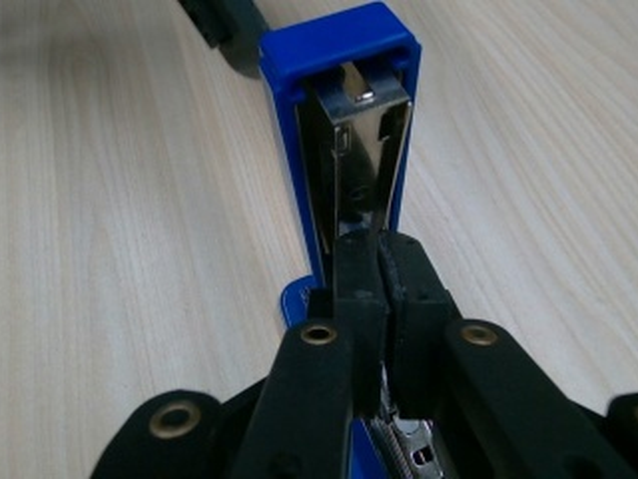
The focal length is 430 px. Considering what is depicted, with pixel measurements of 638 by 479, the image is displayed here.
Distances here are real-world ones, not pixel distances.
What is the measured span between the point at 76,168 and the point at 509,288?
21.3 centimetres

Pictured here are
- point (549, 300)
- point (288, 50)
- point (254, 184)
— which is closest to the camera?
point (288, 50)

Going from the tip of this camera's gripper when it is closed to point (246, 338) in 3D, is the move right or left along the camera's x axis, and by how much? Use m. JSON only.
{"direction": "left", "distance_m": 0.044}

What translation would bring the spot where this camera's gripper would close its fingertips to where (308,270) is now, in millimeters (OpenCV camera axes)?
(-18, 7, 81)

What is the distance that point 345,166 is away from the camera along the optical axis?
91 millimetres

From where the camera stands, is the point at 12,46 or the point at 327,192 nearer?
the point at 327,192

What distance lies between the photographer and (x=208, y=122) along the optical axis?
226mm

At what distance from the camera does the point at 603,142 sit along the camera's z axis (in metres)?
0.216

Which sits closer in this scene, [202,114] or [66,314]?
[66,314]

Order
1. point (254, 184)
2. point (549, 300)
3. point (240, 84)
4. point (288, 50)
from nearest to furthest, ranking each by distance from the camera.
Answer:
point (288, 50) < point (549, 300) < point (254, 184) < point (240, 84)

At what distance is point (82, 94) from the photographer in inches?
9.28

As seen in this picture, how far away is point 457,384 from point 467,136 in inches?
7.15

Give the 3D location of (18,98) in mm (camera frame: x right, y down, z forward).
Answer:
(-160, -75, 236)

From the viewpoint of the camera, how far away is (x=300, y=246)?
198mm

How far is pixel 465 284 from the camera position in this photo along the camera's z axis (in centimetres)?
18.9

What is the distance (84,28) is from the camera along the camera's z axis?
0.255 metres

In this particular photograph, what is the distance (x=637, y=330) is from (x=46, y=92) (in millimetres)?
311

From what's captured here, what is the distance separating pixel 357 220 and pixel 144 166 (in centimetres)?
15.2

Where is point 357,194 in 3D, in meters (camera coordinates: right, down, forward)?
(0.009, -0.010, 0.097)

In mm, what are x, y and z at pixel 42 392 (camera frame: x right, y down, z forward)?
(-110, 61, 176)

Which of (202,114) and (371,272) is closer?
(371,272)

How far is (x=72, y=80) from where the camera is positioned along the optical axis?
9.45 inches

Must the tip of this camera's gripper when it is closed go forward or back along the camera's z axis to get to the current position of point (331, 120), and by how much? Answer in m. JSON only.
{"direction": "back", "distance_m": 0.029}

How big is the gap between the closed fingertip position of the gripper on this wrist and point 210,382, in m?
0.100

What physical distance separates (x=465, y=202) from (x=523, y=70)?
0.093 metres

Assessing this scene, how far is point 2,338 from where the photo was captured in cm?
18.5

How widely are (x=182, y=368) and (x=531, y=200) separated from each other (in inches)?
6.89
